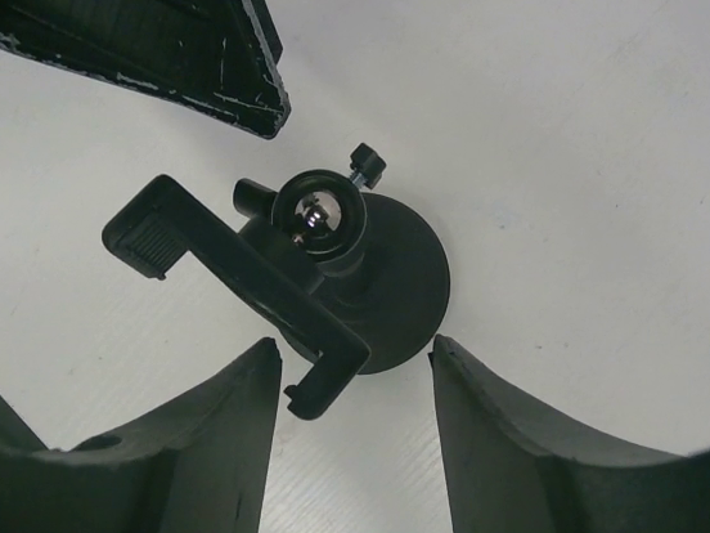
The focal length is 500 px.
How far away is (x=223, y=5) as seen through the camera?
0.12m

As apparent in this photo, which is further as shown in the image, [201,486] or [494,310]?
[494,310]

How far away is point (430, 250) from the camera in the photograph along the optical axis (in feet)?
1.01

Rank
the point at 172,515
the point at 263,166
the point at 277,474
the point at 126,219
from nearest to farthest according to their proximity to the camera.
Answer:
the point at 172,515, the point at 126,219, the point at 277,474, the point at 263,166

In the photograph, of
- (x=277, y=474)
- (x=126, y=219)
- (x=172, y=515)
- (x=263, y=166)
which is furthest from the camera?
(x=263, y=166)

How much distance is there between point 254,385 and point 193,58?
3.33 inches

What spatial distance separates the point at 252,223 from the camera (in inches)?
5.42

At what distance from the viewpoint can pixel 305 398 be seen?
0.402 ft

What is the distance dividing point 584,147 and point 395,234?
13.4 cm

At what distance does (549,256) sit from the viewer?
31.0 cm

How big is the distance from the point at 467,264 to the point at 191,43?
222 mm

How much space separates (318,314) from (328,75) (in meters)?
0.25

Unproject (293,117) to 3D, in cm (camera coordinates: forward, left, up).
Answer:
(33.5, 4.0, 9.8)

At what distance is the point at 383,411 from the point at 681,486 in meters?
0.28

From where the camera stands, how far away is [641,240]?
30.8 centimetres

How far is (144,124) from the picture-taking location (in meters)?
0.34

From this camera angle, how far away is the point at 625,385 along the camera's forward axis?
11.63 inches

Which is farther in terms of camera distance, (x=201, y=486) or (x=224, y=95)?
(x=224, y=95)

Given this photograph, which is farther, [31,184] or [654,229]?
[31,184]

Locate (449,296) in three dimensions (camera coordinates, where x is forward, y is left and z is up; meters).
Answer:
(0.304, -0.057, -0.019)

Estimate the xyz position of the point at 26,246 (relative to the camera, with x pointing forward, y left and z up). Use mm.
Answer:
(335, 219, 13)

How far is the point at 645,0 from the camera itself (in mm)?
330

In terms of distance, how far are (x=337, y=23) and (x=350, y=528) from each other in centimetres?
32.4
